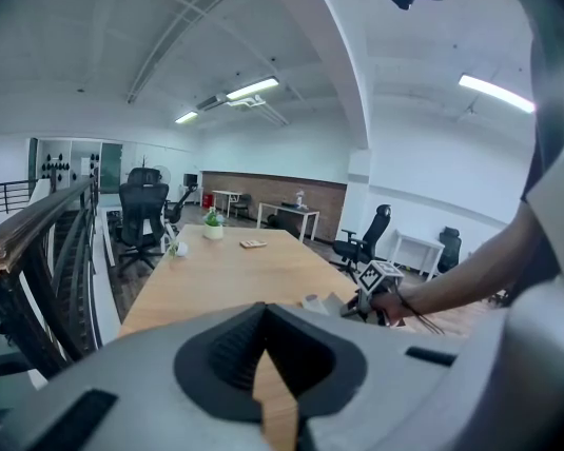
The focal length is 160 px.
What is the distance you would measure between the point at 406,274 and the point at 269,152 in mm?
4106

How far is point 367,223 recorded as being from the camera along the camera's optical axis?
9.972ft

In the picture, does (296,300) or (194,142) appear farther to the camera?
(194,142)

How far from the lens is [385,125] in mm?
2501

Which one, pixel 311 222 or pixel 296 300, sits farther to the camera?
pixel 311 222

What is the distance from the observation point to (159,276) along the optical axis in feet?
1.463

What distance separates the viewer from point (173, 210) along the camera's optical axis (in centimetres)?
233.3

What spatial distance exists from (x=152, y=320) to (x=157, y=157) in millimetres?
5635

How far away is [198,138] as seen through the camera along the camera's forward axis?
191.31 inches

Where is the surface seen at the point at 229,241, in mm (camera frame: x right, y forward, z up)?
(-304, 884, -96)

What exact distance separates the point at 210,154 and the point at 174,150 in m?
1.235

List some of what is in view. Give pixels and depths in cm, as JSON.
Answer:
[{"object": "table", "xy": [215, 271], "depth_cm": 56.7}, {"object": "case", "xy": [326, 302], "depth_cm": 48.8}]

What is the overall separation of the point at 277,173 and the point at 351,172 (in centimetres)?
179.7

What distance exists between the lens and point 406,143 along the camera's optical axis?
7.855 feet

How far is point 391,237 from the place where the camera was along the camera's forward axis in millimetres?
2845

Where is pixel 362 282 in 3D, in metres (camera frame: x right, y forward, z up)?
(0.205, 0.375, -0.146)

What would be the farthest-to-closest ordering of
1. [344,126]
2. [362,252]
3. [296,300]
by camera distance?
1. [344,126]
2. [362,252]
3. [296,300]

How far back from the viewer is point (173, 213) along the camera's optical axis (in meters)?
2.317
